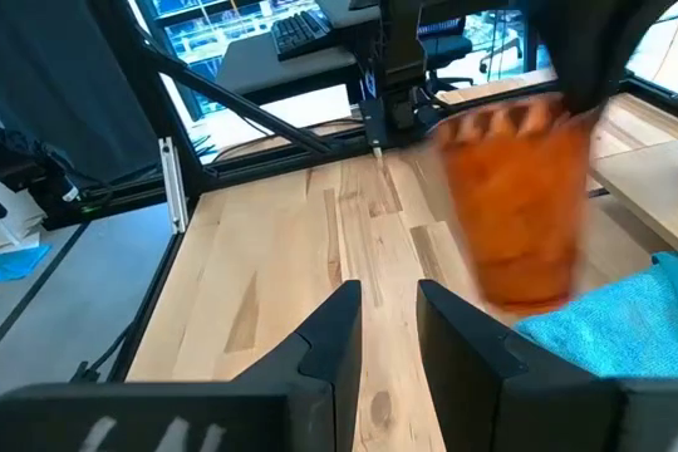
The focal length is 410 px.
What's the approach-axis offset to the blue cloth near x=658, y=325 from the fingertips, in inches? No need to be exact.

7 in

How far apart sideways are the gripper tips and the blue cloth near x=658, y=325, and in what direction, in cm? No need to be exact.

right: 22 cm

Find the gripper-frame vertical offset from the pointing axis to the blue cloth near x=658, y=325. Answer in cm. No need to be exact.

down: 13 cm

